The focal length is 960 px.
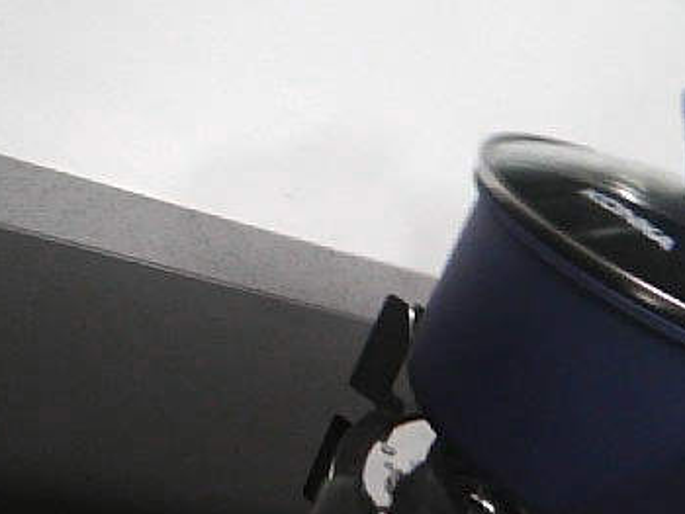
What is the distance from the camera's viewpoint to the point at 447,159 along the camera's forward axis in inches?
23.35

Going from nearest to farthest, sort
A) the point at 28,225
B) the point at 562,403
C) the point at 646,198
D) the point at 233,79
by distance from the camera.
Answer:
the point at 562,403 < the point at 646,198 < the point at 28,225 < the point at 233,79

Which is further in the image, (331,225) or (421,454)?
(331,225)

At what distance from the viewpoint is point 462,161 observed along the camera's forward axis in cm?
59.5

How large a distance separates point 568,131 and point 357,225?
0.472 feet

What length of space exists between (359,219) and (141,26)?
17.2 cm

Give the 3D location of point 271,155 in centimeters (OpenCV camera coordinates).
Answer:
(-4.2, -6.1, 57.8)

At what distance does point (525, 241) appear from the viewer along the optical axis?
0.957 feet

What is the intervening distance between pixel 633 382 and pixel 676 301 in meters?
0.028

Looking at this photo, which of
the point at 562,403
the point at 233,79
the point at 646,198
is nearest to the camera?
the point at 562,403

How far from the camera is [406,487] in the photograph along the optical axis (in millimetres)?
108

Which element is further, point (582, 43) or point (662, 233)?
point (582, 43)

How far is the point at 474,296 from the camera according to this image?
0.319 m

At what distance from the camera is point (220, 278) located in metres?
0.516

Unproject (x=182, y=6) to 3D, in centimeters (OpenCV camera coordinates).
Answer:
(-8.6, -13.6, 53.3)

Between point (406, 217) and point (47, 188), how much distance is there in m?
0.213

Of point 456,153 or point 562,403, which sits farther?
point 456,153

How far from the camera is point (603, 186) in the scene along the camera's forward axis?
0.313 m

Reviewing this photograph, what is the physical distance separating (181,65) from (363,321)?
0.176m

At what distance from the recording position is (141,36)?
0.537m

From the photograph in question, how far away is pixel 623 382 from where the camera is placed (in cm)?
27.6

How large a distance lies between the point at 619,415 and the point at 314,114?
0.333 meters

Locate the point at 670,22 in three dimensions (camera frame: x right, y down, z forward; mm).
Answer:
(197, -141, 576)
